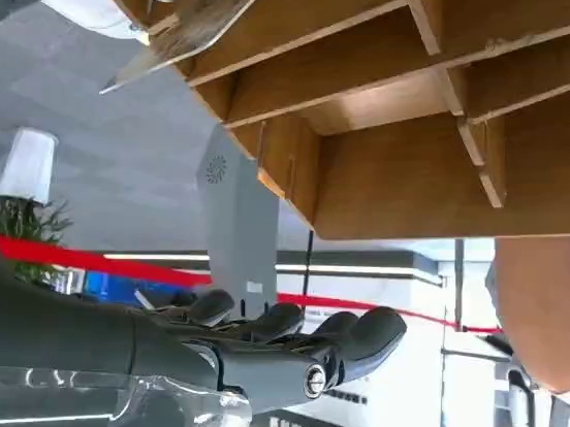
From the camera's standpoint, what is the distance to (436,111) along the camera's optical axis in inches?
8.72

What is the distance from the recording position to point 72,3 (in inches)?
9.24

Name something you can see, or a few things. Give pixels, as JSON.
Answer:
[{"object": "thin pale card", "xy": [190, 26]}]

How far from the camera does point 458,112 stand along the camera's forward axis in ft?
0.511

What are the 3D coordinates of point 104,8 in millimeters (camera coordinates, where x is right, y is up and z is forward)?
(-99, 112, 240)

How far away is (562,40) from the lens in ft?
0.458

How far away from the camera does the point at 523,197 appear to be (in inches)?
7.40

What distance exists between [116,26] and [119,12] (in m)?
0.017

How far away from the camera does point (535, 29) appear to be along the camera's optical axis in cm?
12.5

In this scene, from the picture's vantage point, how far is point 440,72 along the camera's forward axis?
0.481 ft

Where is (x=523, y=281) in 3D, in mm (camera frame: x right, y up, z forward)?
(355, -101, 679)

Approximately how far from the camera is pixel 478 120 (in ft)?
0.512
